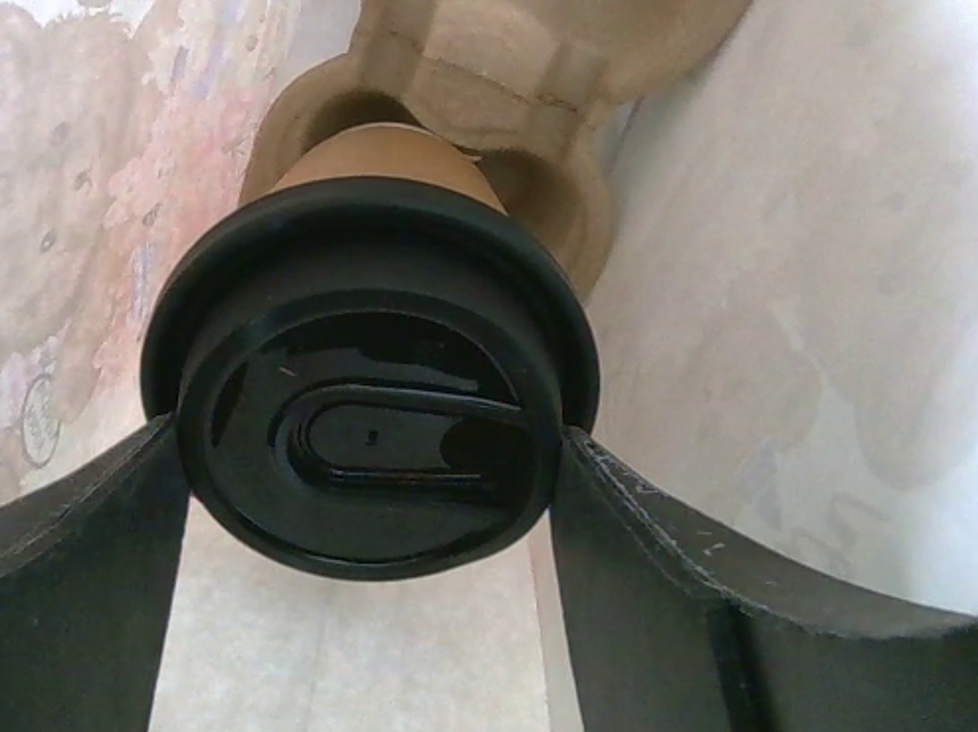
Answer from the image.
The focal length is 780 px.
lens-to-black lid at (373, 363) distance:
13.1 centimetres
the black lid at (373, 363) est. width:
7.5 centimetres
